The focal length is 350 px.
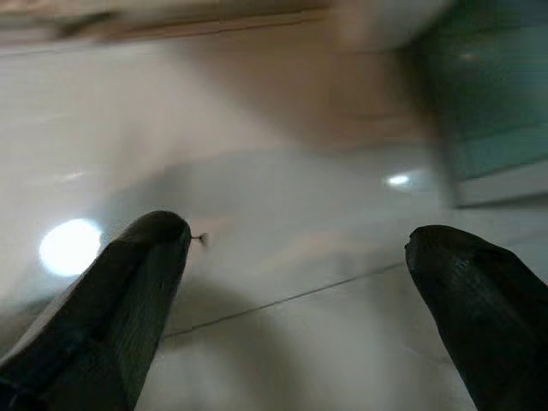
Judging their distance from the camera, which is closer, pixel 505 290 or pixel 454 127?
pixel 505 290

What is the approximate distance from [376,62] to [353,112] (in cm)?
14.5

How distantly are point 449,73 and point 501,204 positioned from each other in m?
0.359

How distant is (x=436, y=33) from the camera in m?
0.843

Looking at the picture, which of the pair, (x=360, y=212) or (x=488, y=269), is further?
(x=360, y=212)

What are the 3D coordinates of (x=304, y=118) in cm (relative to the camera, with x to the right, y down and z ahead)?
(7.1, -19.7, 82.5)

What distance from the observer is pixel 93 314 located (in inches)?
2.25

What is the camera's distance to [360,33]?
33.72 inches

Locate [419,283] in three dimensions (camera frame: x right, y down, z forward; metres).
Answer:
(0.040, 0.023, 0.095)

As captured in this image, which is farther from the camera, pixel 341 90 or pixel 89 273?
pixel 341 90

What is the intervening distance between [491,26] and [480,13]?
42 millimetres

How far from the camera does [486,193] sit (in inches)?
34.34

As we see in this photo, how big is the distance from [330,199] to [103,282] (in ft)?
2.536

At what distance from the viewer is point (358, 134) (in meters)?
0.840

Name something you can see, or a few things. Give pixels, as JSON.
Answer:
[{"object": "floor", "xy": [283, 257]}]

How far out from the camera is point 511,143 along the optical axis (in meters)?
0.834

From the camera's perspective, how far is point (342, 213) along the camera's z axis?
2.682 ft

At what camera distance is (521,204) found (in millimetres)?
890
